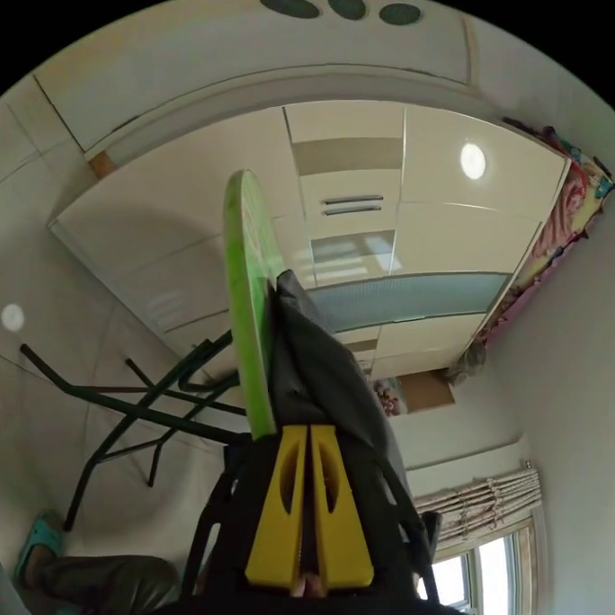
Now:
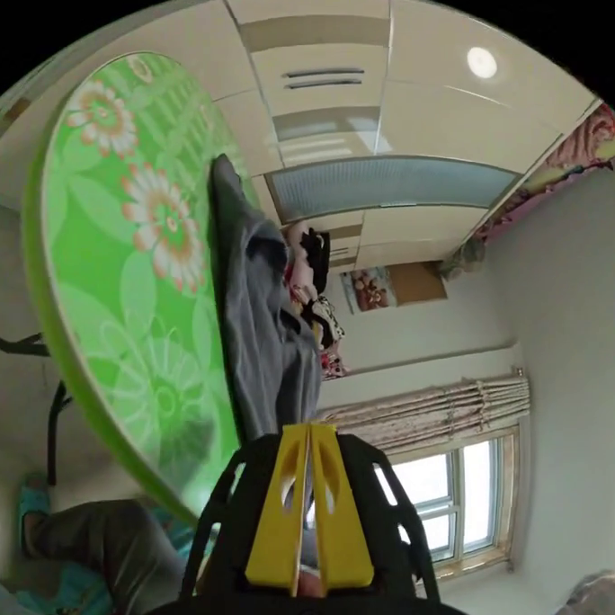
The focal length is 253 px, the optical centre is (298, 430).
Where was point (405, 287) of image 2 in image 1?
[415, 395]
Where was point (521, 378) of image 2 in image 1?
[530, 470]
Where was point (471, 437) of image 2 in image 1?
[486, 535]
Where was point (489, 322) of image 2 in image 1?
[495, 420]
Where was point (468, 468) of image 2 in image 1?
[485, 568]
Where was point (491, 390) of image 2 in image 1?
[502, 486]
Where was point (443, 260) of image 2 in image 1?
[449, 367]
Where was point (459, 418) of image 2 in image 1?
[473, 517]
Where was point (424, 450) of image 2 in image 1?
[440, 552]
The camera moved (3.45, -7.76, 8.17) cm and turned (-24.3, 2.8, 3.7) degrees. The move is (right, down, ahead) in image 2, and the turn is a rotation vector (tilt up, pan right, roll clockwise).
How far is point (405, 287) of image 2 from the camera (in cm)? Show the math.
Same point in image 1: (415, 395)
Lens distortion: too large to triangulate
Estimated depth ≈ 248.1 cm
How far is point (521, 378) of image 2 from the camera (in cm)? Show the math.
Same point in image 1: (530, 470)
Lens distortion: too large to triangulate
Estimated depth ≈ 220.0 cm
